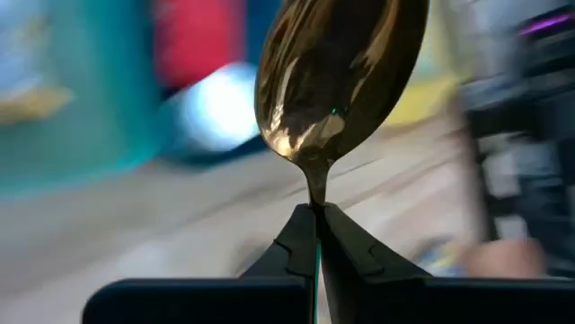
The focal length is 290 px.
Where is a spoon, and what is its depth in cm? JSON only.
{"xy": [342, 48], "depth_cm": 9.9}
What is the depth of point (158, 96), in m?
0.223
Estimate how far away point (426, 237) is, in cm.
47.0
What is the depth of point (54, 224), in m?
0.205
